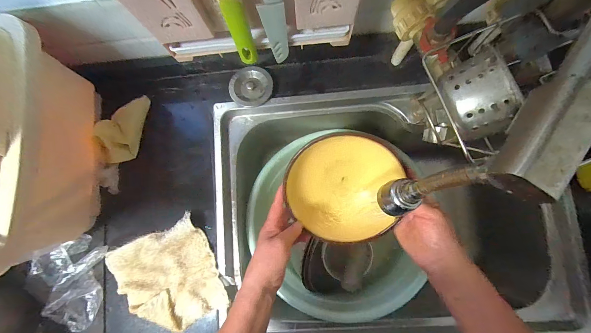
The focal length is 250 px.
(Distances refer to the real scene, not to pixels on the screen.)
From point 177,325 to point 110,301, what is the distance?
0.453 ft

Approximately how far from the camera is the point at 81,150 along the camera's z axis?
0.428 metres

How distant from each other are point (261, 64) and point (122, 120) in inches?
11.17

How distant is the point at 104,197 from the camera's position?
472mm

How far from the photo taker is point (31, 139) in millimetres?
332

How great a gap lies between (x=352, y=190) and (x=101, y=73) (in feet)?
1.610

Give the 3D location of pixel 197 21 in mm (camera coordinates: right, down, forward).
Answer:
(-109, -161, 275)

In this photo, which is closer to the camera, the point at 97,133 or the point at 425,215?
the point at 425,215

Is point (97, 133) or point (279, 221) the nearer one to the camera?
point (279, 221)

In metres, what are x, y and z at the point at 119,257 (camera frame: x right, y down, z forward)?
(-0.322, 0.165, 0.454)

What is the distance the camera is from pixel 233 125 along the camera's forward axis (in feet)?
1.608

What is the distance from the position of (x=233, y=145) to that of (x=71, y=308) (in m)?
0.402

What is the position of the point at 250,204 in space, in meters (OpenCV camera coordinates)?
(-0.093, 0.080, 0.517)

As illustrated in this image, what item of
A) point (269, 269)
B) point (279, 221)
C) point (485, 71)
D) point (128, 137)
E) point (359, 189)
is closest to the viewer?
point (485, 71)

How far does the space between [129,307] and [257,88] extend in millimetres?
458

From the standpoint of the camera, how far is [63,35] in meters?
0.383

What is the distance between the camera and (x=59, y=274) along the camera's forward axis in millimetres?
432

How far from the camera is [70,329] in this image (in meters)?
0.438

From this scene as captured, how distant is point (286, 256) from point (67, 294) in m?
0.410

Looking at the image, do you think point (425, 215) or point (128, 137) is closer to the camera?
point (425, 215)

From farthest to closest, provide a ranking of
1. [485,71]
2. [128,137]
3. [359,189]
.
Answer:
1. [128,137]
2. [359,189]
3. [485,71]

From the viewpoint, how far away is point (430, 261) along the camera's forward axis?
31.1cm

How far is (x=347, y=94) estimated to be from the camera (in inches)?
18.11
